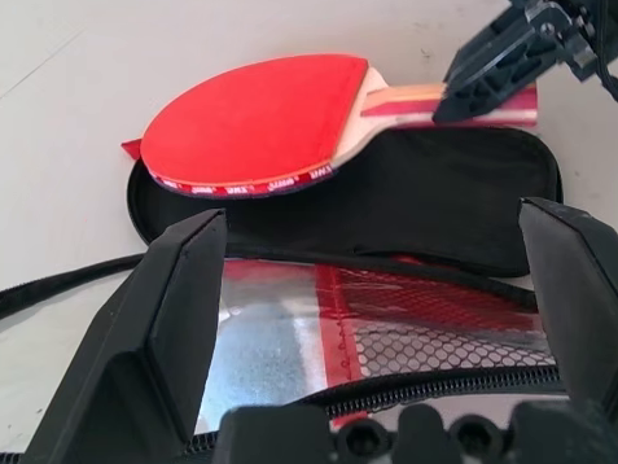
Estimate the distance between the camera and the surface at 358,81. Give it in cm. Number only.
31
3 centimeters — is the surface at 80,455 closer than that to the camera? Answer yes or no.
No
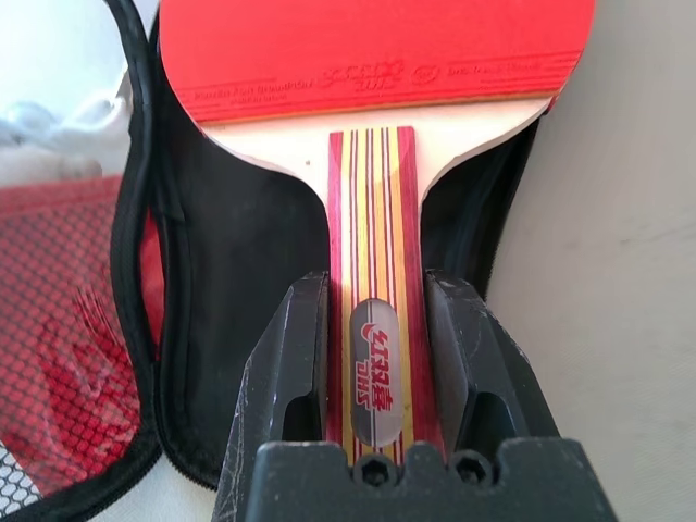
Estimate the distance between the camera and the surface at 305,62. Give it in cm. Number only.
12
30 centimeters — is the surface at 17,425 closer than that to the camera? Answer yes or no.
Yes
